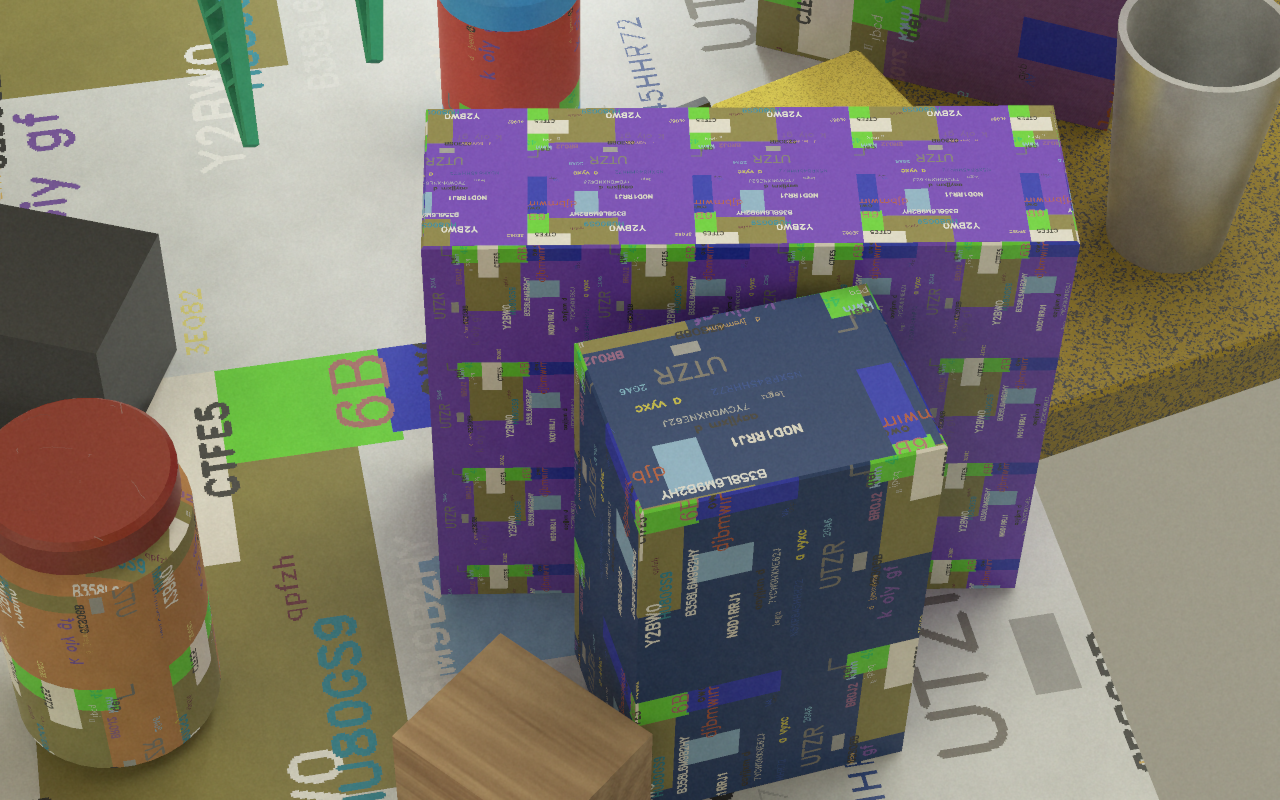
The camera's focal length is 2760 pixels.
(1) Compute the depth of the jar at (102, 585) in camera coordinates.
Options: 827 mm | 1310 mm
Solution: 827 mm
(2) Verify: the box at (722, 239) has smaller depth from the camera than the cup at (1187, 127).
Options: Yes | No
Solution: Yes
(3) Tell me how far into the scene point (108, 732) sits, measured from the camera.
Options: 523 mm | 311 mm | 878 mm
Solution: 878 mm
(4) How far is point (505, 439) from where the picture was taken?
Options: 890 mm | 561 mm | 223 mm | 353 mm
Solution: 890 mm
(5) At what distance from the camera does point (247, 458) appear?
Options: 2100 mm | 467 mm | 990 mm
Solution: 990 mm
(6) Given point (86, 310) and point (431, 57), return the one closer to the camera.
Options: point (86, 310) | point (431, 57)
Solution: point (86, 310)
